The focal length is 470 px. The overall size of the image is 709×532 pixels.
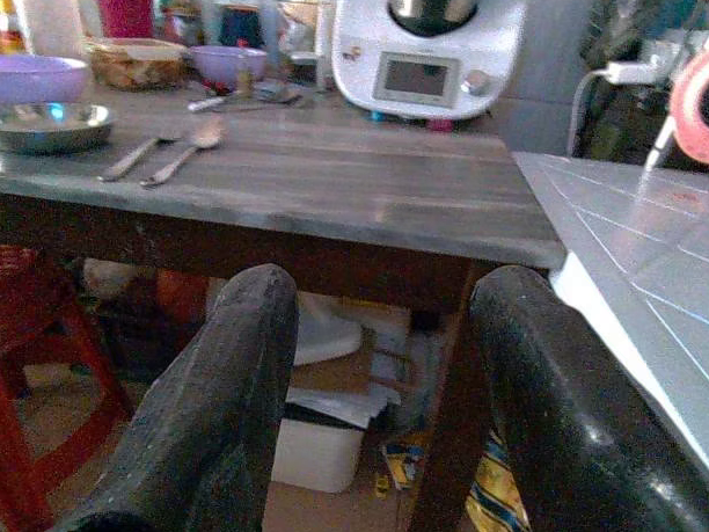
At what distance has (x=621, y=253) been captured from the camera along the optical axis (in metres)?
0.376

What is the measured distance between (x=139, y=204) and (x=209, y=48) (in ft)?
1.845

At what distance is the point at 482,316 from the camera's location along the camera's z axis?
0.313 feet

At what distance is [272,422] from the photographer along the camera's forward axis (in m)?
0.076

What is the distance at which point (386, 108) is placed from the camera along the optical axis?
2.297 feet

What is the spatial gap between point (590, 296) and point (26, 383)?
1173 mm

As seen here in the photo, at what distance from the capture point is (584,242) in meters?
0.385

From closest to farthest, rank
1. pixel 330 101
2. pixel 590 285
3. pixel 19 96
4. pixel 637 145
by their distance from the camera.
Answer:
pixel 590 285 < pixel 19 96 < pixel 637 145 < pixel 330 101

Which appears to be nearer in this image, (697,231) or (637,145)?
(697,231)

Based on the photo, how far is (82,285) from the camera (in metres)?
0.998

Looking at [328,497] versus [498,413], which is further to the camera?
[328,497]

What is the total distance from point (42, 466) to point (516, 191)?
859 millimetres

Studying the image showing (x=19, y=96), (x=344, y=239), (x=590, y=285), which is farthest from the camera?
(x=19, y=96)

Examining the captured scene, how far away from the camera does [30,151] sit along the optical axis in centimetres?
44.4

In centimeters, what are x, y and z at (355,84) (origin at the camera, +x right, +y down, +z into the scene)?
(0.1, -27.9, 71.2)

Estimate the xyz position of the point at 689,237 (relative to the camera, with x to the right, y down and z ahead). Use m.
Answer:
(0.300, -0.026, 0.418)

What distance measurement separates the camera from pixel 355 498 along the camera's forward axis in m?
0.910

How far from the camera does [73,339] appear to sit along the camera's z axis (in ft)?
2.833

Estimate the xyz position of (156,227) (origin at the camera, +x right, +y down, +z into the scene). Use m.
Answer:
(-0.179, -0.035, 0.420)

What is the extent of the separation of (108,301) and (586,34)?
3.588 feet

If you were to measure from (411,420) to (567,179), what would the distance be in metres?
0.556

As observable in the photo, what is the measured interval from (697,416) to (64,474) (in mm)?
954

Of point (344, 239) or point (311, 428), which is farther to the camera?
point (311, 428)
